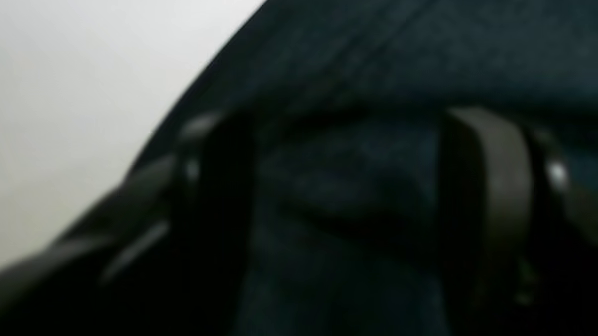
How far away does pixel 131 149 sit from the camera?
0.360ft

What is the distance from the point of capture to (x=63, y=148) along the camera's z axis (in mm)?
108

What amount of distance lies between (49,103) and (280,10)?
0.164 feet

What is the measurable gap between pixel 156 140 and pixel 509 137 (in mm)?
67

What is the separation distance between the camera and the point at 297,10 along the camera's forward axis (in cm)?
12.1

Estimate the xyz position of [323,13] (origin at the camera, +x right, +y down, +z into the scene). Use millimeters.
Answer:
(6, -34, 121)

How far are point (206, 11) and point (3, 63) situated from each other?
1.55 inches

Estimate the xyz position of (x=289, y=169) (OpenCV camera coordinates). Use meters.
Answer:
(-0.002, 0.000, 0.114)

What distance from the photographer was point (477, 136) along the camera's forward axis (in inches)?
3.50

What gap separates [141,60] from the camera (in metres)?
0.11

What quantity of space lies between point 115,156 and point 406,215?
5.9 cm

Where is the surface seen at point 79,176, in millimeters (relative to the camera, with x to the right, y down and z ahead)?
(-41, 2, 107)

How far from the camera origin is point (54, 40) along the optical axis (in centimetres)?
11.0

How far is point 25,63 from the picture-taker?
0.11m

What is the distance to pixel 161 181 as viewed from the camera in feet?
0.30

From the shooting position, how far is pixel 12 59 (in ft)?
0.36
